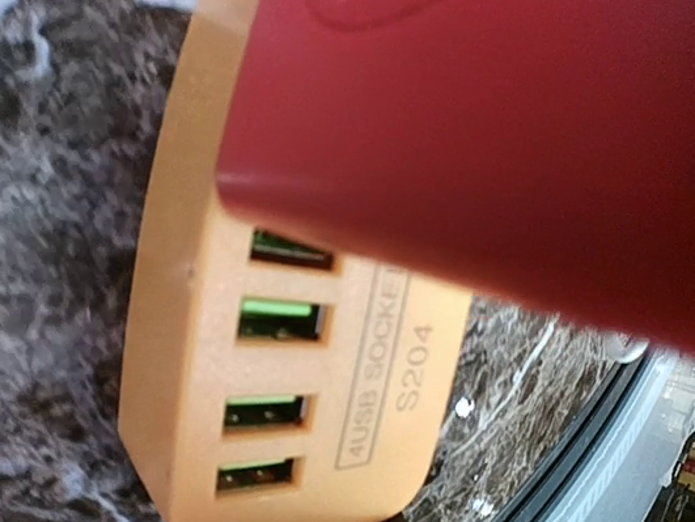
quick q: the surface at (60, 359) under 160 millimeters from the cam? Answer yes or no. Yes
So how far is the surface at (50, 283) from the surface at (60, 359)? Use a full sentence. The distance from the surface at (50, 283) to the surface at (60, 359) is 13 millimeters.
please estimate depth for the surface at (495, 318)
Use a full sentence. The camera is separated from the surface at (495, 318) by 136 millimeters.
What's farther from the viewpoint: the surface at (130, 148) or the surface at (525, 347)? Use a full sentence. Given the surface at (130, 148) and the surface at (525, 347), the farther one from the lens is the surface at (525, 347).
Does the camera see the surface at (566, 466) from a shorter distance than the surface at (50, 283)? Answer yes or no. No
